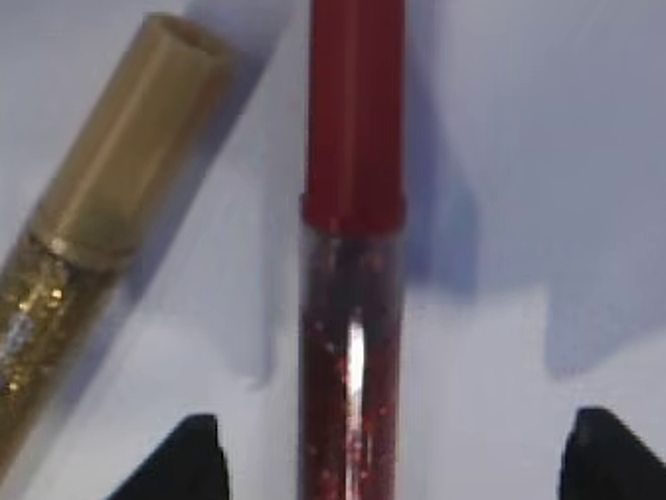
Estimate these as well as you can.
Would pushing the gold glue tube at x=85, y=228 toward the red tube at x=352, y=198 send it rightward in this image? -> yes
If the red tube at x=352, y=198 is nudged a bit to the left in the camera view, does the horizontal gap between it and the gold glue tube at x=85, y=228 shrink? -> yes
